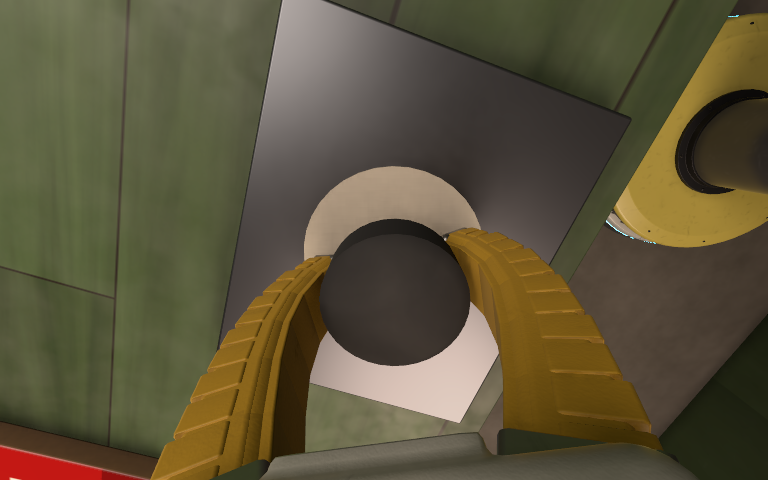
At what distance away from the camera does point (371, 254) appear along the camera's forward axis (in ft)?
0.396

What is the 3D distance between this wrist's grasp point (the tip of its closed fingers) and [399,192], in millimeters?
41

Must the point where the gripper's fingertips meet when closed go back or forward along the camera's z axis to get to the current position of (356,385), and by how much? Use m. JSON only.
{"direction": "forward", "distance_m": 0.049}

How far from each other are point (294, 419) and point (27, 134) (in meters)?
0.232

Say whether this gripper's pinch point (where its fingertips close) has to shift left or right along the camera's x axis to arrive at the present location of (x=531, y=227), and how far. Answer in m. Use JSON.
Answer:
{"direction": "right", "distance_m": 0.078}

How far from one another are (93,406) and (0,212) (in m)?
0.161

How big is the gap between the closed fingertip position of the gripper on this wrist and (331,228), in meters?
0.042

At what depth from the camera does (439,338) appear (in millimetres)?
133

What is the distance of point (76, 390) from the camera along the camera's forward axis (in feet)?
0.807

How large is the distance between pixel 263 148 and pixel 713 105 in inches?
32.75

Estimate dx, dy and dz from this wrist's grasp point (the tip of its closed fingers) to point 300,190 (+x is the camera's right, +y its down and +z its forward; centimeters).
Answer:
(-5.1, -4.2, 0.4)

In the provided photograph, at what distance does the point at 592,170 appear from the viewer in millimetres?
165

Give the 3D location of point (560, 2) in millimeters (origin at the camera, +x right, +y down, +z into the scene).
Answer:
(88, -118, 155)

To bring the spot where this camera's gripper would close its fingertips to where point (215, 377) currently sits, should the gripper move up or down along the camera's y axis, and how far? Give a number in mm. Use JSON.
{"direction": "down", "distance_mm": 23}

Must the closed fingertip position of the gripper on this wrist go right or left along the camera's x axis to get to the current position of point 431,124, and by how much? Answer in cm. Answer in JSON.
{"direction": "right", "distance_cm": 1.9}

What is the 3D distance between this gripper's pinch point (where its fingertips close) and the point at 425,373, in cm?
9.1

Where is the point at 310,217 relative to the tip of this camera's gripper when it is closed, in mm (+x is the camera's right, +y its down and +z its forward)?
(-47, -28, 9)

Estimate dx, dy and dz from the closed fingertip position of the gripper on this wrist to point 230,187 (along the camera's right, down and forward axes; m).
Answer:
(-0.099, -0.047, 0.022)

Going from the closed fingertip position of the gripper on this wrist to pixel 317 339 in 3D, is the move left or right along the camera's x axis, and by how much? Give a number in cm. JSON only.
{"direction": "left", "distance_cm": 3.5}

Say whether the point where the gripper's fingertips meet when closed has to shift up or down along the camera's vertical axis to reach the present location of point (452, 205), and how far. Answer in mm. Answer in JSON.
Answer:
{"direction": "up", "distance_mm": 34}
